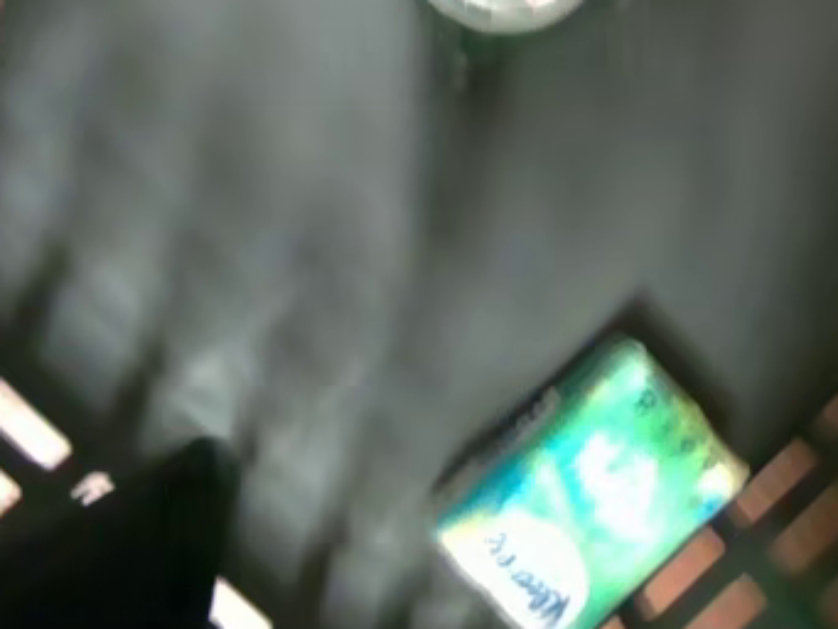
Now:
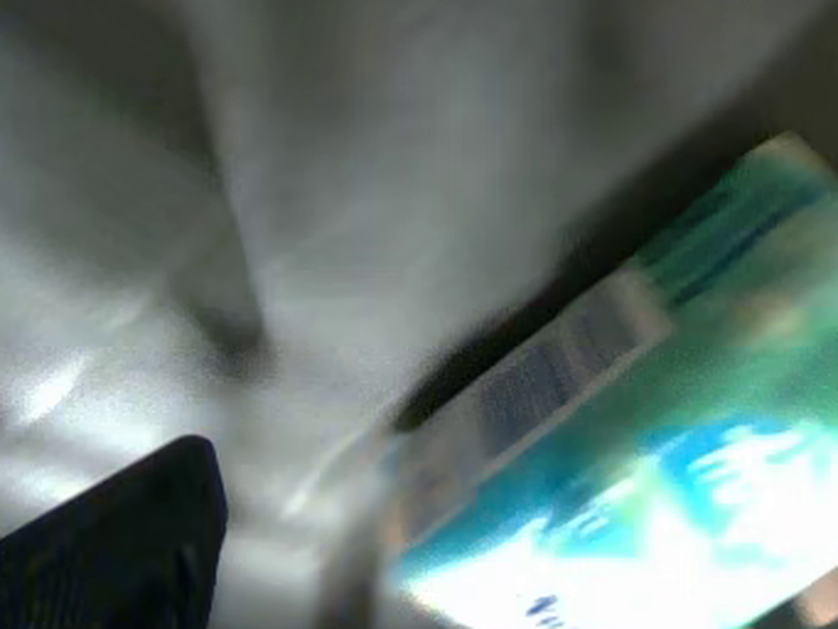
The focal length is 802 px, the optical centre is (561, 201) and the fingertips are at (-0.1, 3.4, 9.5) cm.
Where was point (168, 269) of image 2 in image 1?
[347, 384]
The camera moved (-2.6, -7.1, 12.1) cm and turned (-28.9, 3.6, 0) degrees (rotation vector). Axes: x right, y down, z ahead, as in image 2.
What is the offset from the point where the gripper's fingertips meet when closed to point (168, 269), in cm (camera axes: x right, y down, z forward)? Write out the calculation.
Match in image 1: (347, 384)
Lens distortion: small
Without the rotation = (347, 384) rotated by (28.9, -3.6, 0) degrees = (287, -30)
Parallax in y = -30 - 269 = -299 px
Pixels from centre = -30 - 201 = -231 px
Depth = (focal length * move down - pixels from centre * move ahead) / parallax = (802 * (-7.1) - (-231) * 12.1) / (-299) = (-5694.2 - (-2795.1)) / (-299) = -2899.1 / (-299) = 9.7 cm
Right of the camera = (x - centre x) * depth / focal length = (168 - 561) * 9.7 / 802 = -4.8 cm
Down from the camera = (y - centre y) * depth / focal length = (269 - 201) * 9.7 / 802 = 0.8 cm
From the fingertips = (right, down, depth) - fingertips = (-4.8, 0.8, 9.7) - (-0.1, 3.4, 9.5) = (-4.7, -2.6, 0.2) cm
Would the fingertips close on that exact spot? no
